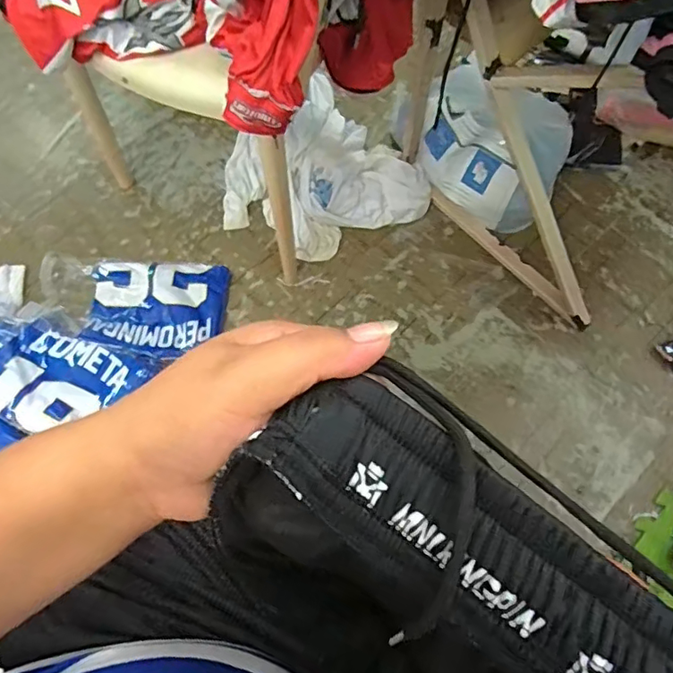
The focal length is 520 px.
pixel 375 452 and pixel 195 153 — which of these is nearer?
pixel 375 452

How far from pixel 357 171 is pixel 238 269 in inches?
12.35

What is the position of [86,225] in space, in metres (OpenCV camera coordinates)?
(-0.524, -0.233, 1.099)

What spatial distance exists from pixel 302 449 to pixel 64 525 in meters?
0.11

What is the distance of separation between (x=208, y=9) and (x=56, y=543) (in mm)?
587

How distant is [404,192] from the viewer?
105.2 cm

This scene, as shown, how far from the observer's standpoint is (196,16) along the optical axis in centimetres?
61.7

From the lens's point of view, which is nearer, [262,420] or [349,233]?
[262,420]

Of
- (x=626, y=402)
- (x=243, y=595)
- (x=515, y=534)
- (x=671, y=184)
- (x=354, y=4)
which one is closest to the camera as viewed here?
(x=515, y=534)

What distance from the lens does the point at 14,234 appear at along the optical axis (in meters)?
1.09

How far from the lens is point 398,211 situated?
3.468 feet

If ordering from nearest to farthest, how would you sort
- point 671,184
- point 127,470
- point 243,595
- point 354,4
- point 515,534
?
point 515,534, point 127,470, point 243,595, point 354,4, point 671,184

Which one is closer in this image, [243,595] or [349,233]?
[243,595]

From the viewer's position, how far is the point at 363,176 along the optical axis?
1061 millimetres

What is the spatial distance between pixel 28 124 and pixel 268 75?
3.042 ft

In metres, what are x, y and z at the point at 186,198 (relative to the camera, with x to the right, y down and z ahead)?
(-0.318, -0.294, 1.114)

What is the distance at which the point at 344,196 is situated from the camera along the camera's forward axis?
103.9 cm

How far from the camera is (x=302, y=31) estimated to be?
50.8 cm

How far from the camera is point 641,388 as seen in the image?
986 millimetres

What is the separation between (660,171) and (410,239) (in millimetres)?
567

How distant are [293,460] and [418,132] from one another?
0.98 metres

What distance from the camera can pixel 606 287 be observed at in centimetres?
104.2

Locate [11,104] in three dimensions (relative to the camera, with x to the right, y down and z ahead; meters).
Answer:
(-0.723, -0.516, 1.166)
